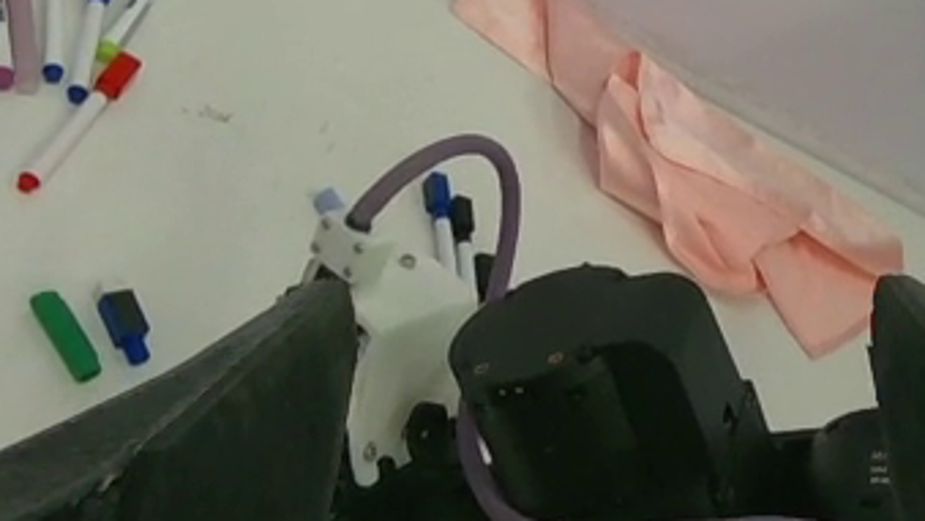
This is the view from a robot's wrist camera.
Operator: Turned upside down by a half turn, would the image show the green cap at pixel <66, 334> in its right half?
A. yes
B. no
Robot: A
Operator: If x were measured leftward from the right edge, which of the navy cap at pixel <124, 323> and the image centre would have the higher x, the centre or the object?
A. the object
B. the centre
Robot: A
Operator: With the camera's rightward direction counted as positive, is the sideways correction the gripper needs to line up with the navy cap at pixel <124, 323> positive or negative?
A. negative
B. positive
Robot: A
